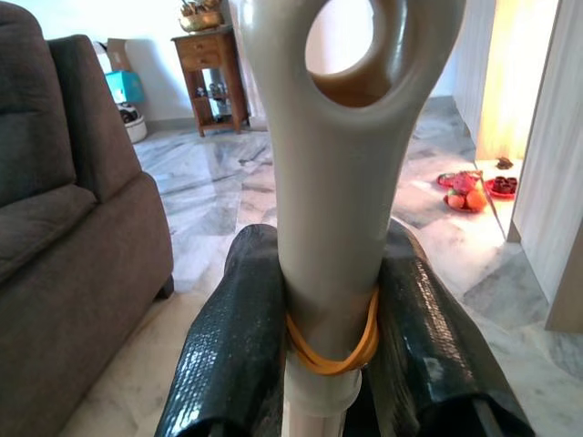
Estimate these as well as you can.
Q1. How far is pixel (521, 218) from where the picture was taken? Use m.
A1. 1.180 metres.

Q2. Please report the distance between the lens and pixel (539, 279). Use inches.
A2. 40.6 inches.

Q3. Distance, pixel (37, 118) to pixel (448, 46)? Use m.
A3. 0.974 metres.

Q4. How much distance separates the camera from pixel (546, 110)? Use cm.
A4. 101.6 centimetres.

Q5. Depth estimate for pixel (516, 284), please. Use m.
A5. 1.120 metres.

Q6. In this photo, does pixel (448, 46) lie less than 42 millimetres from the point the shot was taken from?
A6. No.

